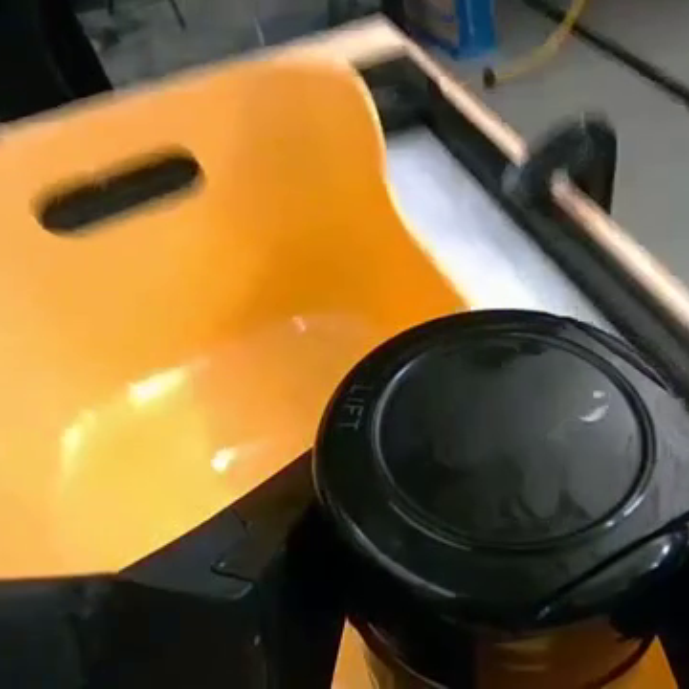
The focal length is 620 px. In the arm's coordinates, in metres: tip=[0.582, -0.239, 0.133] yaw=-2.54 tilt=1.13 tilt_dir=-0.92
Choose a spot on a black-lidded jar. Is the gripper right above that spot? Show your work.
Black-lidded jar: at (506, 460)
Spot straight below the gripper: (499, 450)
Offset right in the image ≈ 0.000 m
Offset up in the image ≈ -0.021 m
Image right, in the arm's axes = (cos(yaw), sin(yaw)) = (cos(-2.54), sin(-2.54)) = (-0.824, -0.566)
Image up, in the arm's axes = (-sin(yaw), cos(yaw)) = (0.566, -0.824)
Move = offset right * image right + offset up * image up = 0.000 * (-0.824, -0.566) + (-0.021) * (0.566, -0.824) = (-0.012, 0.017) m
New position = tip + move = (0.582, -0.239) + (-0.012, 0.017) = (0.570, -0.222) m
Length of the move = sqrt((-0.012)^2 + 0.017^2) = 0.021 m
Lined up (within 0.02 m)? 0.021 >= 0.02, so no
